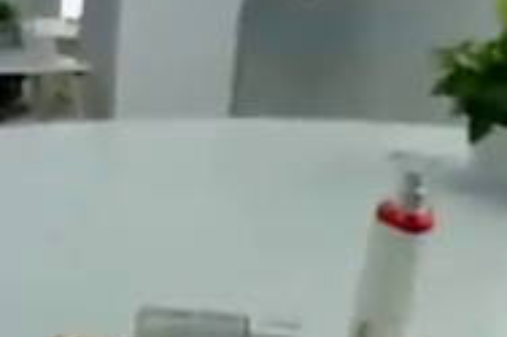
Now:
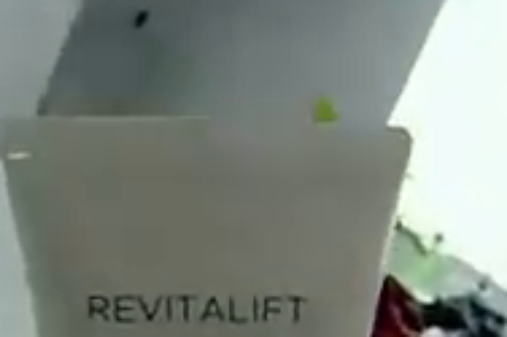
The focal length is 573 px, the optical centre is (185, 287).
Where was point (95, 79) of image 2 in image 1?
[277, 53]
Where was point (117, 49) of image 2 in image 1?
[290, 19]
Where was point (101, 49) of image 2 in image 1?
[274, 22]
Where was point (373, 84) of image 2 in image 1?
out of view
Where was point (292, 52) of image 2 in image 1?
out of view
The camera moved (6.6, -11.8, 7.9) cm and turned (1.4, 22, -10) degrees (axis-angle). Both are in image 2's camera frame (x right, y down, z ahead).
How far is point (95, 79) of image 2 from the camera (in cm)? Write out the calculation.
Same point in image 1: (277, 53)
Lens distortion: too large to triangulate
Depth: about 329.8 cm
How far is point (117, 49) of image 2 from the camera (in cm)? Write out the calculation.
Same point in image 1: (290, 19)
Lens distortion: too large to triangulate
Depth: about 319.3 cm
